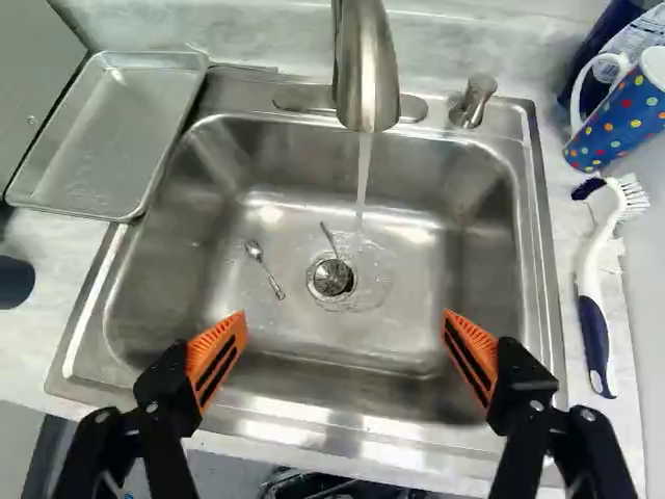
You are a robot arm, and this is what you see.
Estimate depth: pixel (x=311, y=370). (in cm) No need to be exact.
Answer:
46 cm
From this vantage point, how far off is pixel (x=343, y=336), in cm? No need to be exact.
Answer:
52 cm
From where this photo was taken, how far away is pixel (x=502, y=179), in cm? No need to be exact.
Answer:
39 cm
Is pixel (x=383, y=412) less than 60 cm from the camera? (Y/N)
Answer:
Y
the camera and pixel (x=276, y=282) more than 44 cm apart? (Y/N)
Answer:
Y
